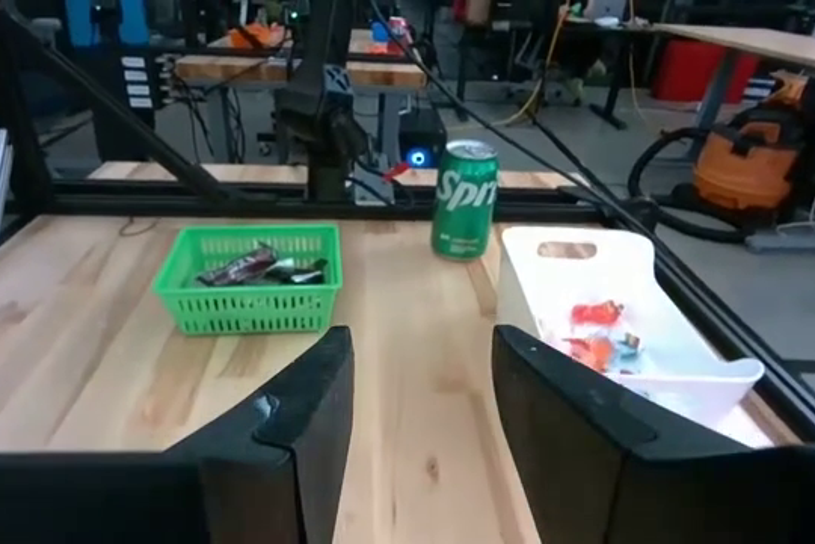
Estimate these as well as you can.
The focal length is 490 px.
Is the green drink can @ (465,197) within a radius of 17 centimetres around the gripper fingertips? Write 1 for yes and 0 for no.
0
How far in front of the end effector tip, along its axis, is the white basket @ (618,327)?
30.2 centimetres forward.
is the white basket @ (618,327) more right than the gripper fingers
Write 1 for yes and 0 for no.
1
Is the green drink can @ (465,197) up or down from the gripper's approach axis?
Down.
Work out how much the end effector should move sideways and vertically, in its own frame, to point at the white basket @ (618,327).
19.8 centimetres right / 15.1 centimetres down.
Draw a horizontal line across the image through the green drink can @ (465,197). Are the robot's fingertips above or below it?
Below.
